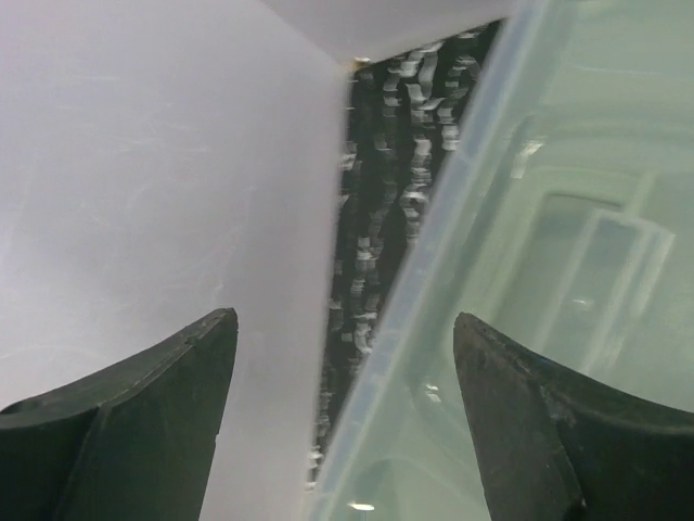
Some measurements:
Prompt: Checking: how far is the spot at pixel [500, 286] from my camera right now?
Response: Roughly 0.223 meters.

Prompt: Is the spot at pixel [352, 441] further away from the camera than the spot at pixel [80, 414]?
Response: yes

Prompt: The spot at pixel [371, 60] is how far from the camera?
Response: 0.605 meters from the camera.

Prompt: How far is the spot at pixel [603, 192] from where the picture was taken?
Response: About 0.205 meters.

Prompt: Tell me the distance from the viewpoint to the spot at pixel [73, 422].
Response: I'd say 0.063 meters.

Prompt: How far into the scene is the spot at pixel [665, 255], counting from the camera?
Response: Somewhere near 0.185 meters.

